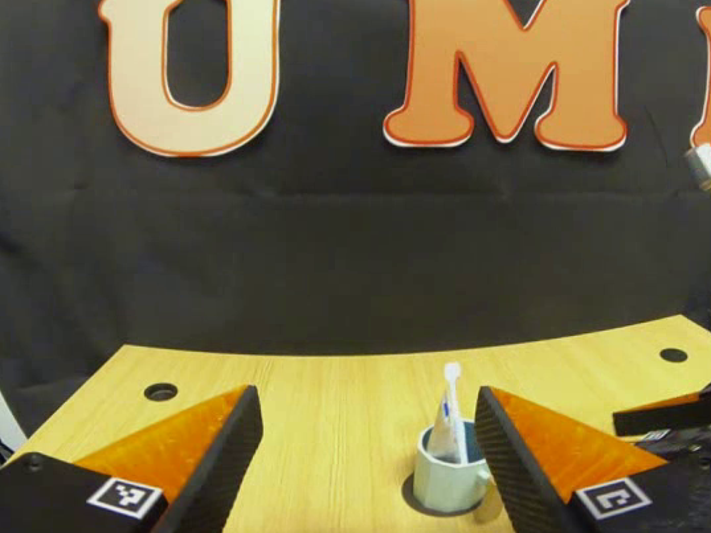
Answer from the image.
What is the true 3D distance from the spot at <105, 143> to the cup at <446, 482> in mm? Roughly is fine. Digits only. 656
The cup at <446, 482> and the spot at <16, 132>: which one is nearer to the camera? cup at <446, 482>
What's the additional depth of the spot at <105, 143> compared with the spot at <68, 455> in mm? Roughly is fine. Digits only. 94
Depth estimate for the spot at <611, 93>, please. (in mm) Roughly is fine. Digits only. 491
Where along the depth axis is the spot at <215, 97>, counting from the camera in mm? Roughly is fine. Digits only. 499
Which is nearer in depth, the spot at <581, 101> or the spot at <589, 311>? spot at <581, 101>
